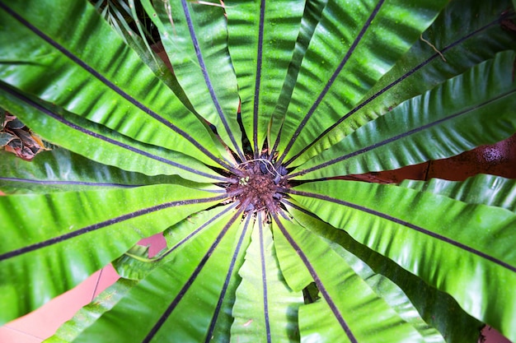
From where the picture was taken, the spot at pixel (x=88, y=204) is about 0.618 meters away.
Measured from the camera, the central crown of plant is 0.897 meters away.
Of the green leaf seen at (x=264, y=295) and the spot at pixel (x=65, y=272), nearest the camera position is the spot at pixel (x=65, y=272).
From the viewpoint of this photo, the spot at pixel (x=85, y=23) is 0.574 meters away.
